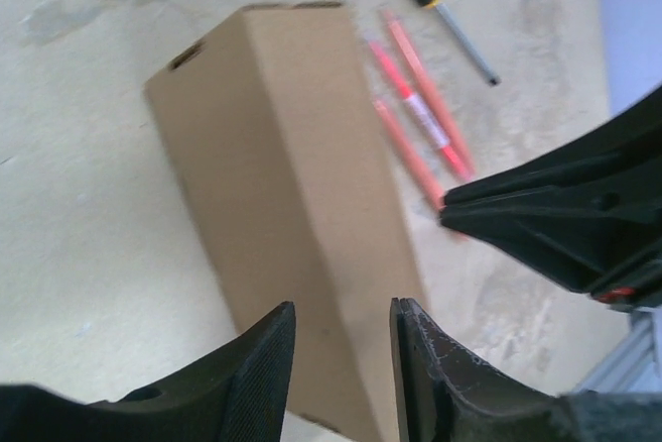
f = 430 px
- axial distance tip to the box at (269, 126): 4.9 cm
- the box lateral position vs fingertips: 2.8 cm left
